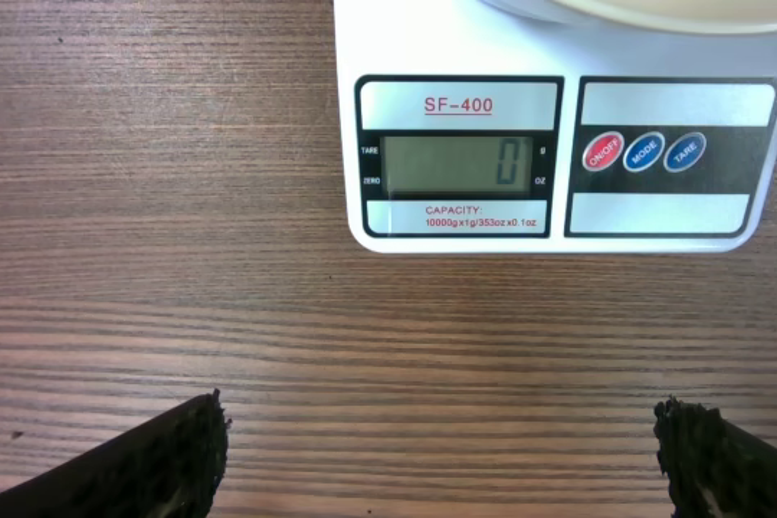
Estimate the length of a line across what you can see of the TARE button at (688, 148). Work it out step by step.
Real size ≈ 1.6 cm
Edge pixels: (668, 170), (703, 134)
Size in the image = √((703 − 668)² + (170 − 134)²) = 50 px
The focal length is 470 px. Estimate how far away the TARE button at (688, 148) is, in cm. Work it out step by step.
Distance from the camera = focal length × real size ÷ size in the image = 470 × 1.6 ÷ 50 = 15.0 cm
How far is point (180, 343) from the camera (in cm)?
19.8
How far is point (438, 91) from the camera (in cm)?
15.2
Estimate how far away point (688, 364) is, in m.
0.206
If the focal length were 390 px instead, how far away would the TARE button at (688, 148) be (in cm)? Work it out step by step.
Distance from the camera = focal length × real size ÷ size in the image = 390 × 1.6 ÷ 50 = 12.5 cm
